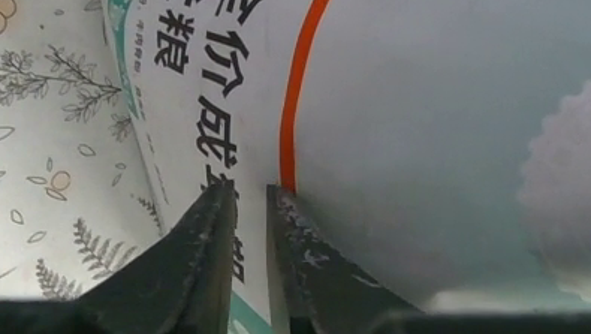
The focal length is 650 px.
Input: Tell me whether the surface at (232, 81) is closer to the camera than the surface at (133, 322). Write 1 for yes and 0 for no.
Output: 0
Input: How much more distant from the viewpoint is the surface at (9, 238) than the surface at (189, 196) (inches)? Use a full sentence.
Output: The depth of the surface at (9, 238) exceeds that of the surface at (189, 196) by 1.6 in.
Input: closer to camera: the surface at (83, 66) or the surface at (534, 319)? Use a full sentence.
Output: When the surface at (83, 66) and the surface at (534, 319) are compared by distance to the camera, the closer is the surface at (534, 319).
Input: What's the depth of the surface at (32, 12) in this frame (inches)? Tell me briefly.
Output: The surface at (32, 12) sits 7.8 in from the camera.
